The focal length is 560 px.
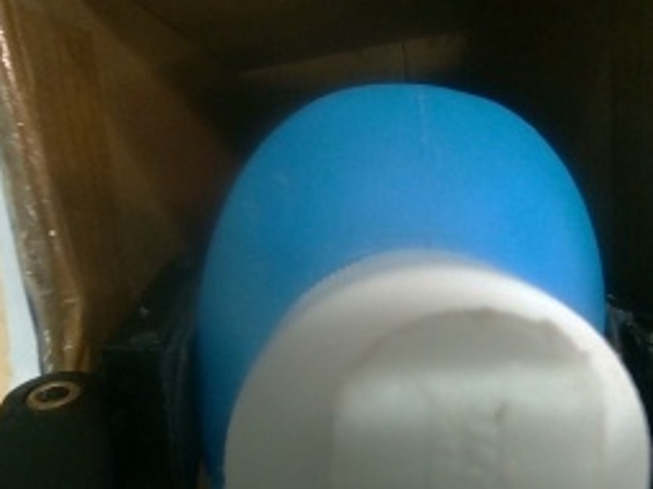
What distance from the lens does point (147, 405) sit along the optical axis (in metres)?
0.073

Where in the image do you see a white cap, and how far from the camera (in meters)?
(436, 428), 0.055 meters

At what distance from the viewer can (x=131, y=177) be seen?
11.4cm

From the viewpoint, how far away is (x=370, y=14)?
173mm

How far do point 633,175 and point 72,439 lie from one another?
0.092 metres

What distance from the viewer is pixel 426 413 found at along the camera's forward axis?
0.181 ft

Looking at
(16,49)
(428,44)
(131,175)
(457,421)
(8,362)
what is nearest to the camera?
(457,421)

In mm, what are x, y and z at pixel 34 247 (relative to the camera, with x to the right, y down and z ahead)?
(-44, 0, 82)

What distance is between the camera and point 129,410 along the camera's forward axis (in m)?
0.073

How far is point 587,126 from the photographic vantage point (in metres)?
0.099

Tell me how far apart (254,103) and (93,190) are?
0.139 metres

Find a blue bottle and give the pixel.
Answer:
[405,198]

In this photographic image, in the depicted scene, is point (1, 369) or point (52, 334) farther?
point (1, 369)

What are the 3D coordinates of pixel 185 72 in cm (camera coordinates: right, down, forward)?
(-3.9, -4.7, 15.3)

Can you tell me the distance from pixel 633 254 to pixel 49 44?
0.094 m

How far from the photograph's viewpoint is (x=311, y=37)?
0.188 m

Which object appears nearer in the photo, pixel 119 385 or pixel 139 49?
pixel 119 385

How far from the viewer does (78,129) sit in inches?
3.69
